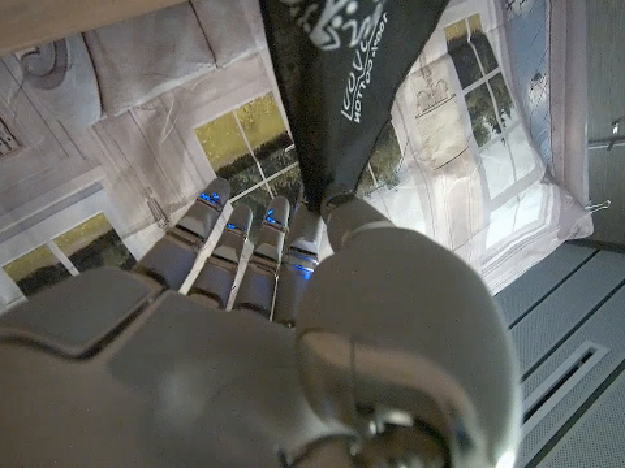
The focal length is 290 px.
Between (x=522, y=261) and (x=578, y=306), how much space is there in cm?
111.4

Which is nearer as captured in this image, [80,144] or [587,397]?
[80,144]

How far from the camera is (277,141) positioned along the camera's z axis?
1.747 feet

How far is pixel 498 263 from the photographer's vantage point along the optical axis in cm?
83.6

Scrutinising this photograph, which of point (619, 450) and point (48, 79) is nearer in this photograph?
point (48, 79)

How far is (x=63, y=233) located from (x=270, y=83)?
410 millimetres

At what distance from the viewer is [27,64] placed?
0.367 m

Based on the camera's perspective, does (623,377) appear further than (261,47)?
Yes

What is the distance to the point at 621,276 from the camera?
173.1 centimetres

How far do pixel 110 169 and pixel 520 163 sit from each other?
869 mm

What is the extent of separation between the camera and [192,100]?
1.510 ft

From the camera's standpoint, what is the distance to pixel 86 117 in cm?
40.8

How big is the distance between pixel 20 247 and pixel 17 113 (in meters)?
0.181

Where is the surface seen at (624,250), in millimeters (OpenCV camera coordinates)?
(1782, 92, 1861)

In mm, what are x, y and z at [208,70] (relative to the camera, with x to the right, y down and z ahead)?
(-170, -245, 464)

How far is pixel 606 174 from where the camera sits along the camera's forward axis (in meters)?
1.762

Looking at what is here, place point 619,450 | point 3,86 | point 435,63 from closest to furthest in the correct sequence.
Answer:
point 3,86, point 435,63, point 619,450

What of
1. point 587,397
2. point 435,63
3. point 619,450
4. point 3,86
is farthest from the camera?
point 587,397

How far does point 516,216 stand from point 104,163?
912 millimetres

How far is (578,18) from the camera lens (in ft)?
2.680

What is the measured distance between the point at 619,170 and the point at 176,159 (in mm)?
2230

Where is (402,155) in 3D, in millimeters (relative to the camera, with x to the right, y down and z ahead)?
(175, -143, 600)

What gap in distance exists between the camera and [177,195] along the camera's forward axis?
473mm
